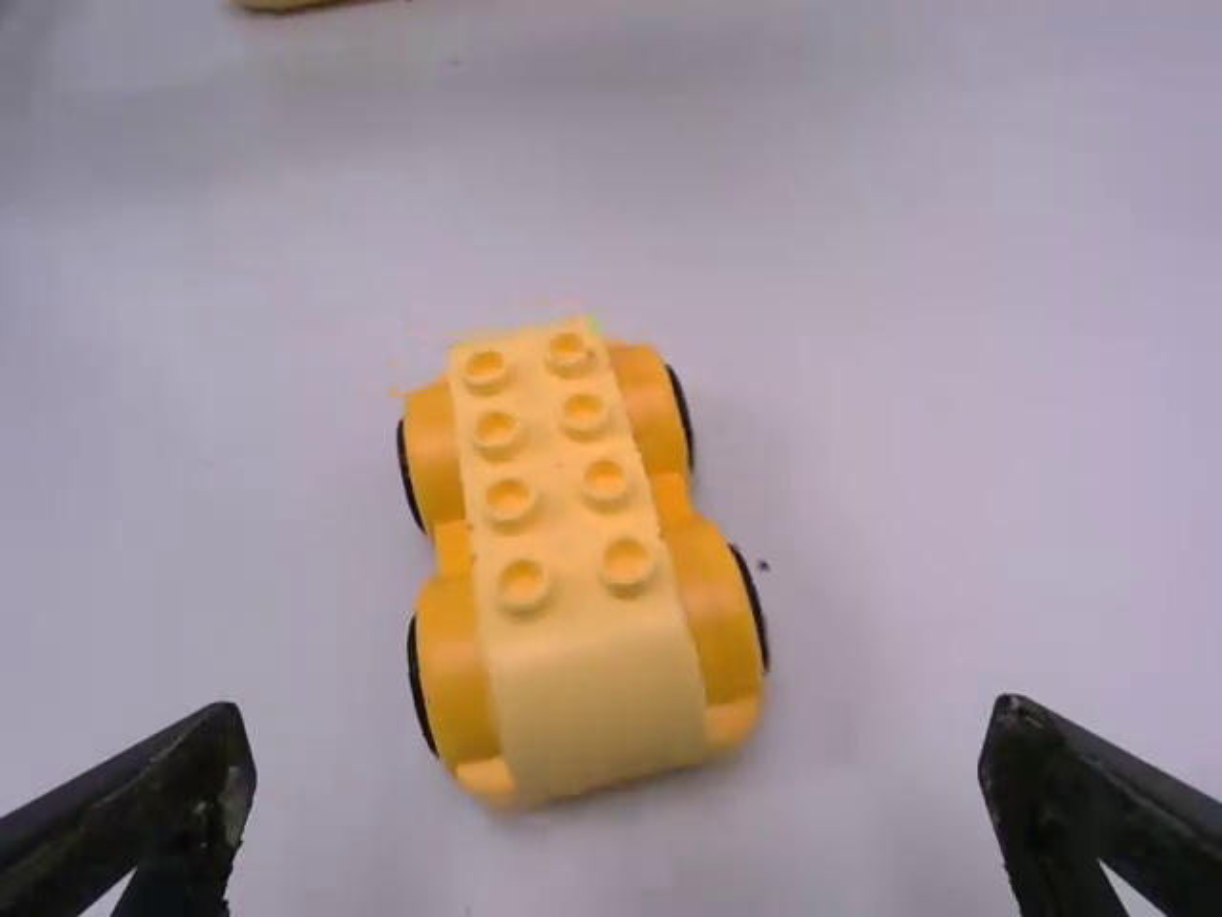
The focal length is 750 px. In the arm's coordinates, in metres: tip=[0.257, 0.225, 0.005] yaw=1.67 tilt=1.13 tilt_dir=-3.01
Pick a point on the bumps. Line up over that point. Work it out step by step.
Bumps: at (510, 501)
Spot straight below the gripper: (636, 830)
Offset right in the picture ≈ -0.019 m
Offset up in the picture ≈ 0.043 m
Picture right, in the arm's axes = (cos(yaw), sin(yaw)) = (cos(1.67), sin(1.67)) = (-0.099, 0.995)
Picture up, in the arm's axes = (-sin(yaw), cos(yaw)) = (-0.995, -0.099)
Move = offset right × picture right + offset up × picture up = -0.019 × (-0.099, 0.995) + 0.043 × (-0.995, -0.099) = (-0.041, -0.023) m
Goal = tip + move = (0.257, 0.225) + (-0.041, -0.023) = (0.216, 0.202) m
Length of the move = √((-0.041)² + (-0.023)²) = 0.047 m
Already lined up (within 0.02 m)? 0.047 ≥ 0.02, so no
